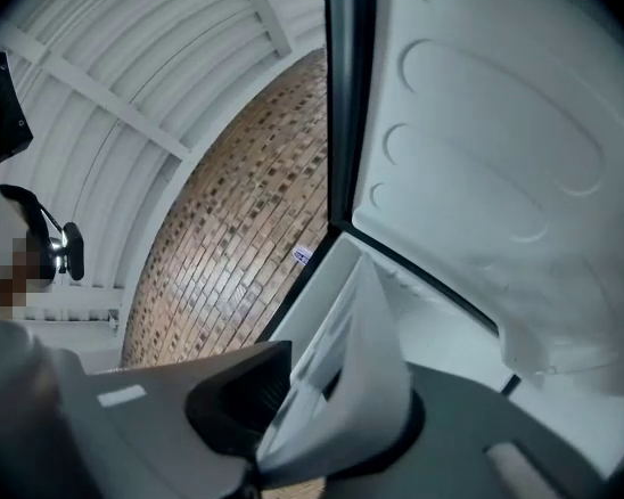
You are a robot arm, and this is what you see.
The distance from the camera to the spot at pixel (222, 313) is 74.2 centimeters.
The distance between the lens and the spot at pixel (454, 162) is 9.8 centimeters.
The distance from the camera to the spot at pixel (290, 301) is 29.8 centimeters.
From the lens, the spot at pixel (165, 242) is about 98.9 centimeters away.
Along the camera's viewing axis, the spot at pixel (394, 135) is 11.6 centimeters out.
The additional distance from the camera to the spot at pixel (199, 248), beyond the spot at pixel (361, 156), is 71.4 centimeters.
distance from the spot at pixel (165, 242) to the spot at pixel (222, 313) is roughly 73.6 centimeters
